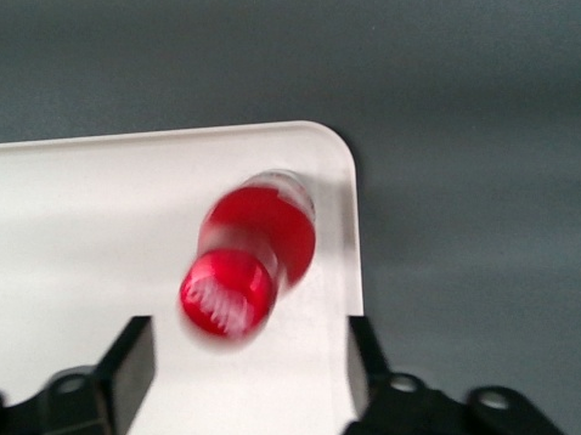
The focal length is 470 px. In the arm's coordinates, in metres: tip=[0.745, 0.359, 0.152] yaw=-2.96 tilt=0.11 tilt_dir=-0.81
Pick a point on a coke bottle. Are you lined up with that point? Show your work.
Coke bottle: at (249, 254)
Going straight down, the gripper lands at: (248, 323)
Error right in the picture: about -0.001 m
Error up in the picture: about 0.023 m
Picture right, in the arm's axes = (cos(yaw), sin(yaw)) = (cos(-2.96), sin(-2.96)) = (-0.984, -0.181)
Picture up, in the arm's axes = (-sin(yaw), cos(yaw)) = (0.181, -0.984)
Move = error right * picture right + error up * picture up = -0.001 * (-0.984, -0.181) + 0.023 * (0.181, -0.984) = (0.005, -0.022) m
Goal = tip + move = (0.745, 0.359) + (0.005, -0.022) = (0.750, 0.337) m
Length of the move = sqrt(0.005^2 + (-0.022)^2) = 0.023 m
Lined up (within 0.02 m)? 0.023 >= 0.02, so no
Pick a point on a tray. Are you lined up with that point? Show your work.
Tray: at (24, 236)
Going straight down, the gripper lands at: (248, 323)
Error right in the picture: about -0.175 m
Error up in the picture: about 0.007 m
Picture right, in the arm's axes = (cos(yaw), sin(yaw)) = (cos(-2.96), sin(-2.96)) = (-0.984, -0.181)
Picture up, in the arm's axes = (-sin(yaw), cos(yaw)) = (0.181, -0.984)
Move = error right * picture right + error up * picture up = -0.175 * (-0.984, -0.181) + 0.007 * (0.181, -0.984) = (0.173, 0.025) m
Goal = tip + move = (0.745, 0.359) + (0.173, 0.025) = (0.918, 0.384) m
Length of the move = sqrt(0.173^2 + 0.025^2) = 0.175 m
Lined up (within 0.02 m)? 0.175 >= 0.02, so no
